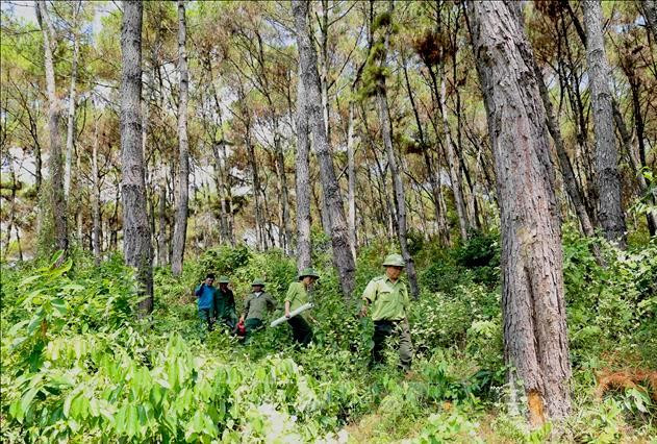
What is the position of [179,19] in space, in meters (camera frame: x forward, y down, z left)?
(14.20, -5.82, 4.28)

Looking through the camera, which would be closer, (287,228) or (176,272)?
(176,272)

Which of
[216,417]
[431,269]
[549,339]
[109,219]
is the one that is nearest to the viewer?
[216,417]

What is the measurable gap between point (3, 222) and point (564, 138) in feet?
114

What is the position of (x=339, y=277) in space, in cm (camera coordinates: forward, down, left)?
(933, 105, -22)

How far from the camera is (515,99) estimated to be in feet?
13.1

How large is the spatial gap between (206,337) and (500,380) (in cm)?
403

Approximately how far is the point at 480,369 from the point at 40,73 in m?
22.3

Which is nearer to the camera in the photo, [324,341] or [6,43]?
[324,341]

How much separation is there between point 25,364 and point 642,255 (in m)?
5.83

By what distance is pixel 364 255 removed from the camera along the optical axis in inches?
774

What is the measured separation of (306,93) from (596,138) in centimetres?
537

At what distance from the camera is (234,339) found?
281 inches

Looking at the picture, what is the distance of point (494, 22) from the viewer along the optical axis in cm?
404

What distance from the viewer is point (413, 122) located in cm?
2461

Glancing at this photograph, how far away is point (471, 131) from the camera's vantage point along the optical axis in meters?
23.1

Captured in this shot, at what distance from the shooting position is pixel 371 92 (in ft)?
39.6

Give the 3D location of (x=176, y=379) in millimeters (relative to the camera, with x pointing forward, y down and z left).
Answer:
(2496, 796, 768)

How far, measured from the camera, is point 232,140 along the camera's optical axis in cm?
2795

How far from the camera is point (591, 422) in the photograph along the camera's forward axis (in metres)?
3.51

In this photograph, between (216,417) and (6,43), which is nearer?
(216,417)

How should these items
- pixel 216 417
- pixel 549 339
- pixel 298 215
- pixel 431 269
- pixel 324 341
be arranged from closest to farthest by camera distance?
pixel 216 417
pixel 549 339
pixel 324 341
pixel 298 215
pixel 431 269

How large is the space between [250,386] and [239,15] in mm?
18995
